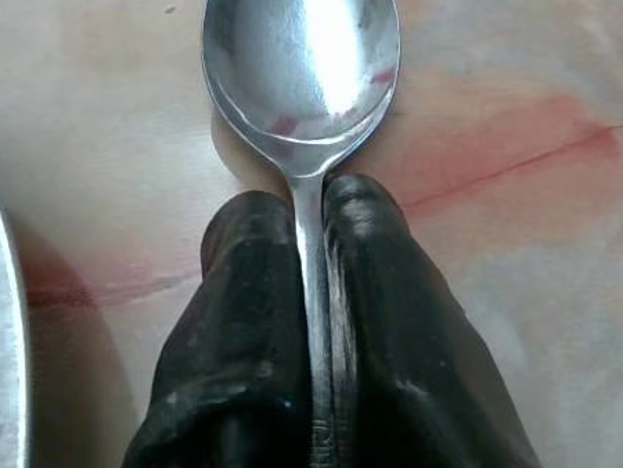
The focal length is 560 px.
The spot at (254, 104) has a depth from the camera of 4 in.
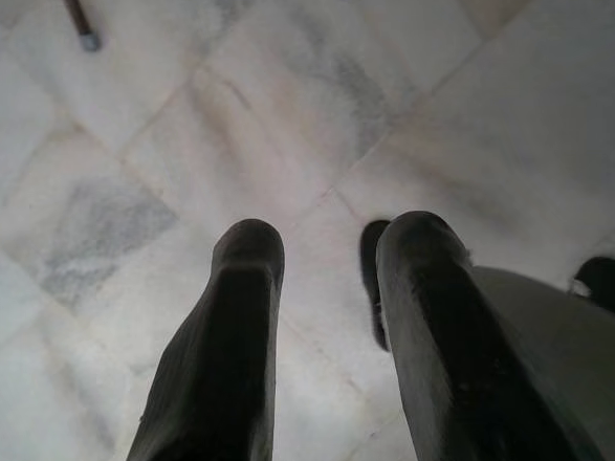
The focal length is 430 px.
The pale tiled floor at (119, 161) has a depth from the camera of 24 in.
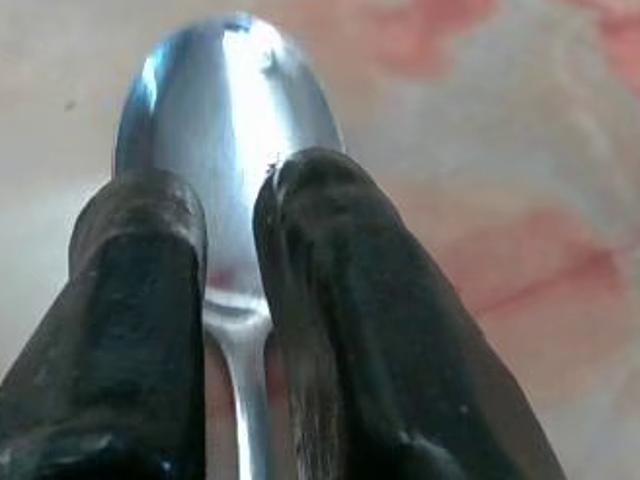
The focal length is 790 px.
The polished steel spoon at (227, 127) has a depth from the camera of 6 in.
